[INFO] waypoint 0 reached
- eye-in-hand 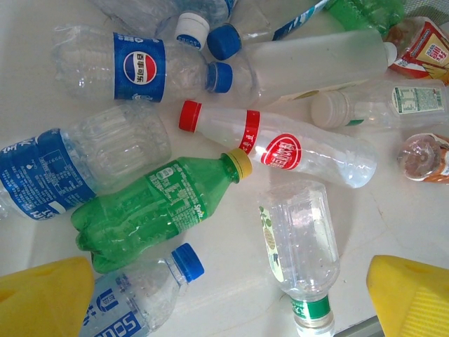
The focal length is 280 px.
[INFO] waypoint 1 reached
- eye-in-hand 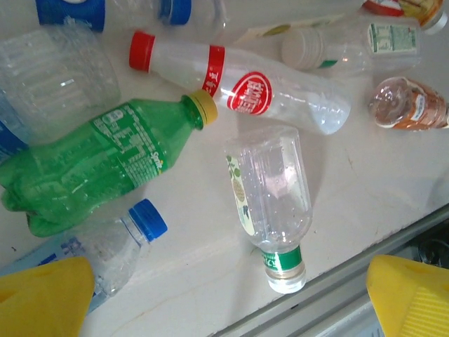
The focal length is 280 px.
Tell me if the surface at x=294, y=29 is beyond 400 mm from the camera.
no
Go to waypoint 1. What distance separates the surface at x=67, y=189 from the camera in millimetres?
177 mm
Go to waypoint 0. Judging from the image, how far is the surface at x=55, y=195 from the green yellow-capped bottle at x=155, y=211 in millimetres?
72 mm
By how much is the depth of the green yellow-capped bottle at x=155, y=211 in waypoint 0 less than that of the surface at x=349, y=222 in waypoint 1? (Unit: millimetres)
131 mm
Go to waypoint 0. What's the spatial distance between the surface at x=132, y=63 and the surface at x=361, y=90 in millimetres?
248 mm
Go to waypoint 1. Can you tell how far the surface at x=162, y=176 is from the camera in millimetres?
254 mm
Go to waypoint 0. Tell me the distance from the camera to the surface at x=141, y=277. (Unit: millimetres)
223 mm
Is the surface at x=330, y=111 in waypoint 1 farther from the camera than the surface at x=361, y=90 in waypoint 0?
no
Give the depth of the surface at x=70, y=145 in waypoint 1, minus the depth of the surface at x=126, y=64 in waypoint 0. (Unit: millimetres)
-42 mm
